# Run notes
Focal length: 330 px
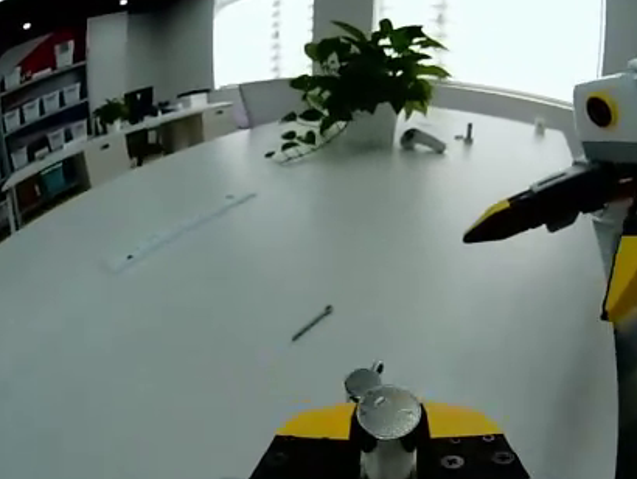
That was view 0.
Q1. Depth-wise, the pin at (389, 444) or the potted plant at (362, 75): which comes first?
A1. pin

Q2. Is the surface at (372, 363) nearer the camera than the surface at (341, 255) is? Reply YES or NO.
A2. YES

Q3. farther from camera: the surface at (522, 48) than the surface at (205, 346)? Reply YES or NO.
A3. YES

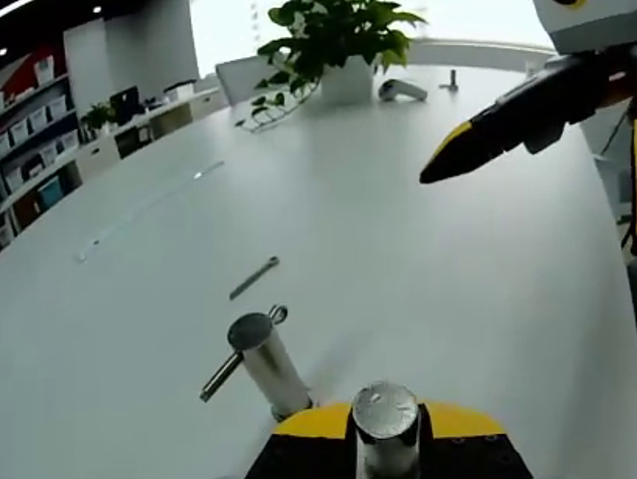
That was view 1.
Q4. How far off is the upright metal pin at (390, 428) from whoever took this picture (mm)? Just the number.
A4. 82

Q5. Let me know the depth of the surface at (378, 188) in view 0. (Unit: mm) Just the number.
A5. 572

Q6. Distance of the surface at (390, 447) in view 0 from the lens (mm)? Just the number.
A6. 82

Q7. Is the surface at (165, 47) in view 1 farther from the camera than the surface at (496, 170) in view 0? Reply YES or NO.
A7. YES

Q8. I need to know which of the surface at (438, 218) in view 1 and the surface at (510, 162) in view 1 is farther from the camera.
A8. surface at (510, 162) in view 1

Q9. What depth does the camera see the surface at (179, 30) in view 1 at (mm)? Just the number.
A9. 3594

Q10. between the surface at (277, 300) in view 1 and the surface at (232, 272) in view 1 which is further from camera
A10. surface at (232, 272) in view 1

